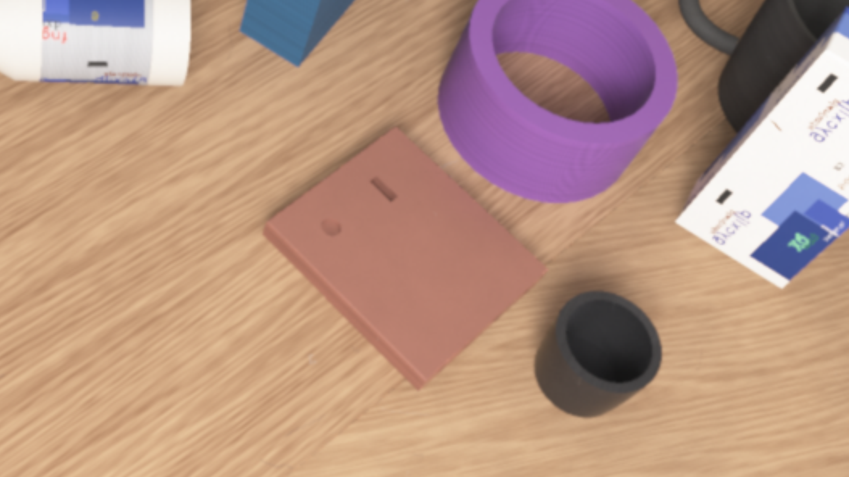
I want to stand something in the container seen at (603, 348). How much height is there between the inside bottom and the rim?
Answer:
30 millimeters
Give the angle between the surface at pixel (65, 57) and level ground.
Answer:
73 deg
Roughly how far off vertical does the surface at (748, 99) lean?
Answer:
6 deg
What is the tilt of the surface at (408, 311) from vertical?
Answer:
90 deg
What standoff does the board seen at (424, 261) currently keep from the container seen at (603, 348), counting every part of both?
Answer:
18 millimeters
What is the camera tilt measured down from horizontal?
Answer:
55 deg
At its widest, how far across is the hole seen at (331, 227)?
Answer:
8 millimeters
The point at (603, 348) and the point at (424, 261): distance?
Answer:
85 millimeters
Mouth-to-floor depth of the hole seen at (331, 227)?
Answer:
3 millimeters
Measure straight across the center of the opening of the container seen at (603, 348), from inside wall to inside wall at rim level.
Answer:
37 millimeters
